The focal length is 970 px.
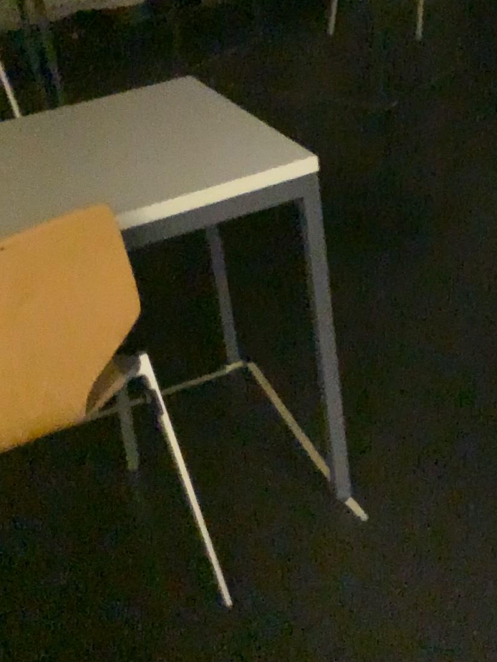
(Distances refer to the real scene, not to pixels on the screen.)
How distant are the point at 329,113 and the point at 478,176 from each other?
973mm

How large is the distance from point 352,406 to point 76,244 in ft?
3.38

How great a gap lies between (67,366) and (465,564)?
807 millimetres

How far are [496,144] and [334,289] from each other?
1044 millimetres

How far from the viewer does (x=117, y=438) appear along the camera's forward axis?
7.29 ft

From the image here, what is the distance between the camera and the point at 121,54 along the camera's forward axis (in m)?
4.72

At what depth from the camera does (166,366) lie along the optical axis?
7.90 feet

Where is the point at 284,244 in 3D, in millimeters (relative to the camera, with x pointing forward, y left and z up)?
(2903, -108, 262)

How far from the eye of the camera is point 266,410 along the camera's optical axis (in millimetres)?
2233

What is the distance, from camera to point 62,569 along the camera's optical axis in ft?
6.19

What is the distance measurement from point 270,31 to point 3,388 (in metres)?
3.72

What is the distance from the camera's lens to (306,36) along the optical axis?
4736 millimetres

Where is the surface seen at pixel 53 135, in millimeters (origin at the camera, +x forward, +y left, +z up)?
(1793, 365, 366)

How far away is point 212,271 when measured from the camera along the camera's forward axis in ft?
8.02

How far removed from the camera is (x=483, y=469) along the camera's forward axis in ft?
6.45

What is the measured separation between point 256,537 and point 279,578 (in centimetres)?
12

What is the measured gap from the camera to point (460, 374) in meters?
2.23

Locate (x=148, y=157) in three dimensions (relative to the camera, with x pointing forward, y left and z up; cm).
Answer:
(164, 17, 30)
